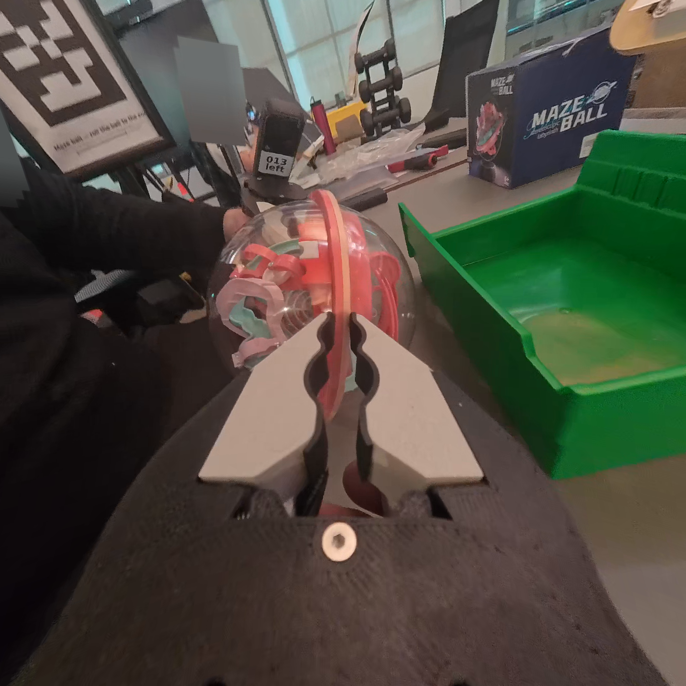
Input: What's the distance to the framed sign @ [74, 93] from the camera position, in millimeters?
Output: 513 millimeters.
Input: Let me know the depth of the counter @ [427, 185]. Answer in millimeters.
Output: 657 millimeters.
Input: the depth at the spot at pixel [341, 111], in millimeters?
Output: 1643 millimeters.
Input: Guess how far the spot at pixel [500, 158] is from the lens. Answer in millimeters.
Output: 499 millimeters.
